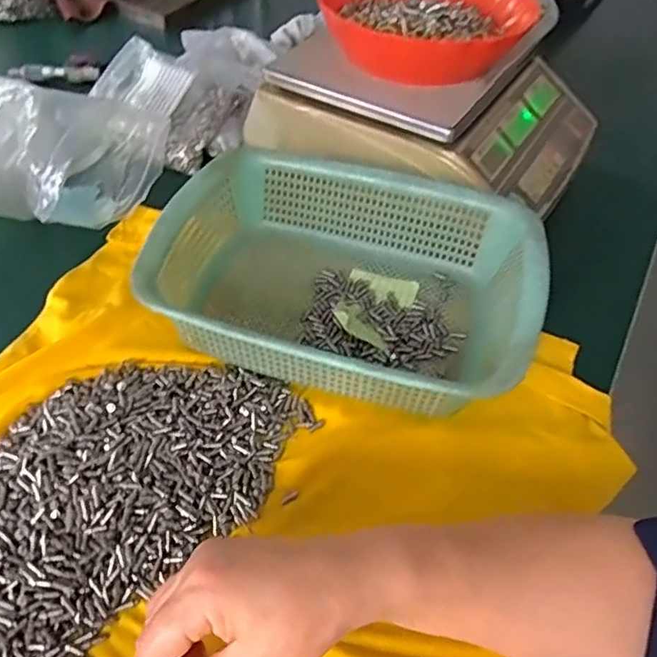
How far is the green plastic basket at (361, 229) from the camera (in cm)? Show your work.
Endpoints: (151, 231), (542, 324)
Physical size ≈ 33.0 cm
Size in pixels = √((542 − 151)² + (324 − 231)²) = 402 px
Focal length ≈ 560 px
Distance from the camera = focal length × physical size / size in pixels = 560 × 33.0 / 402 = 46.0 cm
